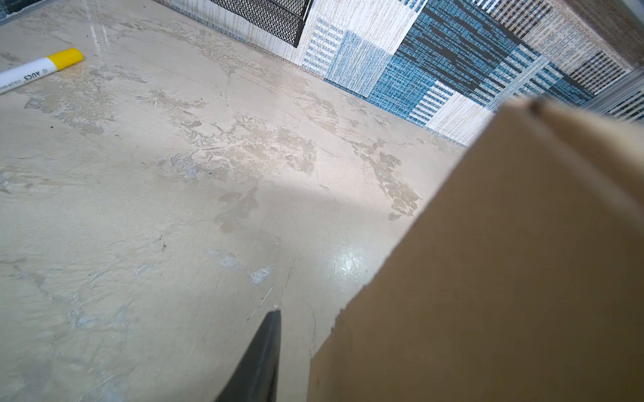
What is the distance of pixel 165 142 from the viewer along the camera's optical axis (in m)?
0.28

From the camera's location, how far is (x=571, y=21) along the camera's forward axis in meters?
0.49

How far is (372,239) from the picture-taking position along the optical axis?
340mm

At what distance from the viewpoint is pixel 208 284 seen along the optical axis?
0.22 metres

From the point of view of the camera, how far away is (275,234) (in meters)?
0.28

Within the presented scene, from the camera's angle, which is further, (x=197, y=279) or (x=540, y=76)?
(x=540, y=76)

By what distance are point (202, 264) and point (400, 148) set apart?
471 mm

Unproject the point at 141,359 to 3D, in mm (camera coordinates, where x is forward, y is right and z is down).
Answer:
(175, -130, 121)

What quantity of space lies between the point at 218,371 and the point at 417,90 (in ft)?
2.26

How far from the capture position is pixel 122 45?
342 mm

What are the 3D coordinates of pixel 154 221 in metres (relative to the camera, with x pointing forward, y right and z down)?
(0.230, -0.158, 0.027)

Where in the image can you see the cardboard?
(488, 278)

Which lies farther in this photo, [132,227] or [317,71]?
[317,71]

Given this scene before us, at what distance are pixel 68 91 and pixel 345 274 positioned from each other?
0.39 meters

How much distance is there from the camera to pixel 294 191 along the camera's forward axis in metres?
0.33

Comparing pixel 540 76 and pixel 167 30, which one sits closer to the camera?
pixel 167 30

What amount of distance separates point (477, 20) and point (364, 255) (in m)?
0.55

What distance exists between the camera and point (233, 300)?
222 mm
